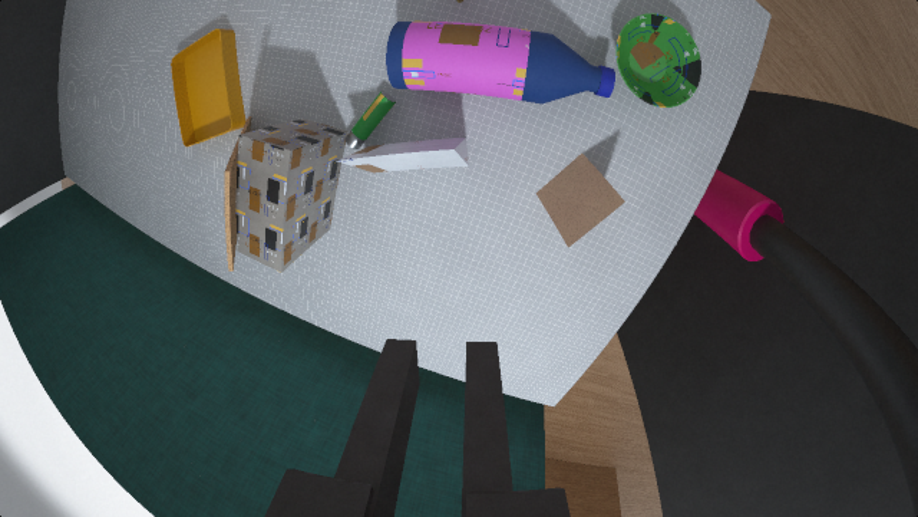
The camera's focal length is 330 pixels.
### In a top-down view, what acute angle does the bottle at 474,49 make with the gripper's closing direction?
~6°

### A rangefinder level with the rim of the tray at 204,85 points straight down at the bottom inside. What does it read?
~1.1 inches

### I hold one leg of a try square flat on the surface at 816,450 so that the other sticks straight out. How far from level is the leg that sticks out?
~0°

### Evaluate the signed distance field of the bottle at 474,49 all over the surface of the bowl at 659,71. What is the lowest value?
~0.2 inches

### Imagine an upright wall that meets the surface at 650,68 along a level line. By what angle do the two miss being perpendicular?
~0°

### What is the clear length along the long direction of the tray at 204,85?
~5.8 inches

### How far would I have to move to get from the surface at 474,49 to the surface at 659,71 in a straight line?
~8.0 inches

